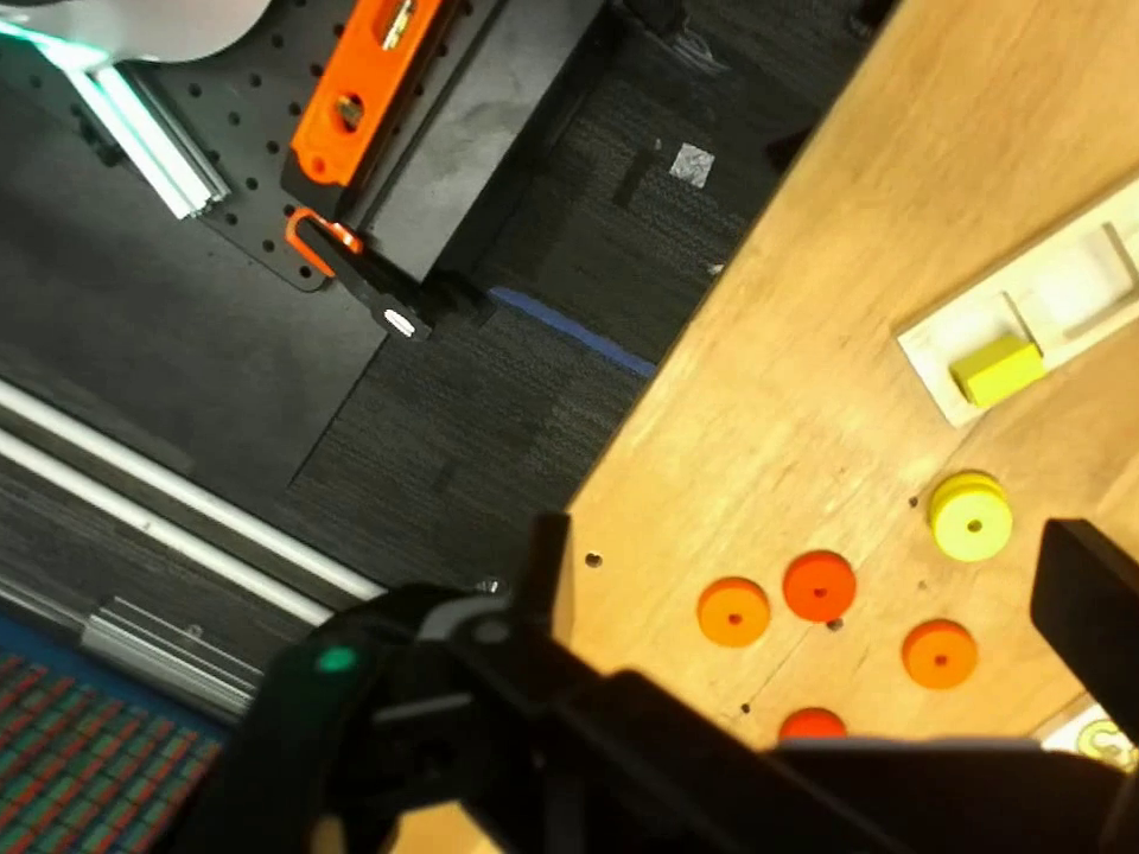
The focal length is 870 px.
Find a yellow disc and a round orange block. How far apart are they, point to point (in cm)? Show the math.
Yellow disc: at (971, 511), depth ~ 41.6 cm
Round orange block: at (733, 600), depth ~ 45.0 cm
Difference in the image plane ~ 12.0 cm
Depth difference = 45.0 - 41.6 = 3.4 cm
Distance = sqrt(difference in the image plane**2 + depth difference**2) = sqrt(12.0**2 + 3.4**2) = 12.5 cm
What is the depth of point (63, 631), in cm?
149.2
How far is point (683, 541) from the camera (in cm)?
45.0
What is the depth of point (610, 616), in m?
0.466
